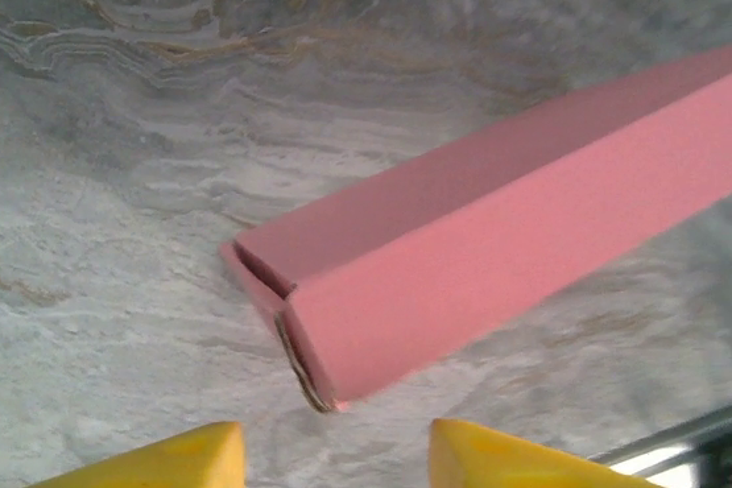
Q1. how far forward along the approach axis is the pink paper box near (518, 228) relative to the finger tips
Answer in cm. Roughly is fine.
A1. 4 centimetres

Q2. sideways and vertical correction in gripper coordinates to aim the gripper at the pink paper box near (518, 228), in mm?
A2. 43 millimetres to the right and 25 millimetres up

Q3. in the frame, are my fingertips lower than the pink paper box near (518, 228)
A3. yes

